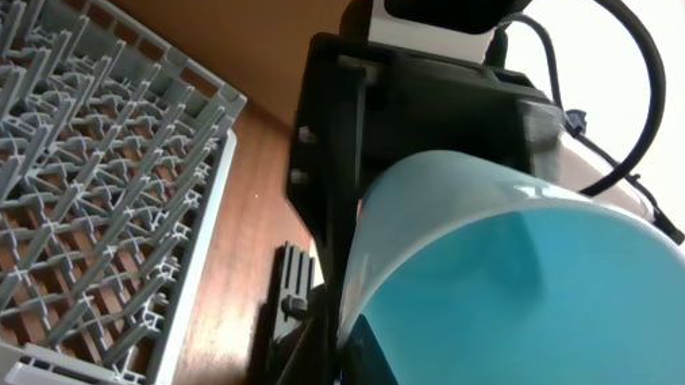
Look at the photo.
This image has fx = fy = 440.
Which has the larger depth value, the spot at pixel (318, 114) or the spot at pixel (237, 60)?
spot at pixel (237, 60)
What's the depth of the spot at pixel (39, 143) in this frame in cm? Digits only.
44.5
As seen in the photo, which lies farther from the camera: the spot at pixel (62, 69) or the spot at pixel (327, 346)?
spot at pixel (62, 69)
please estimate depth for the spot at pixel (249, 247)
In cm, please. Digits only.
65.9
Quick check: how far is the spot at pixel (527, 353) from the spot at pixel (237, 60) in cm? Digits only.
79.3
How far away from the viewer does the spot at pixel (527, 353) sit in cm? Digits only.
12.3
Can you measure the spot at pixel (327, 346) to the spot at pixel (249, 247) in cm? Digits only.
60.0
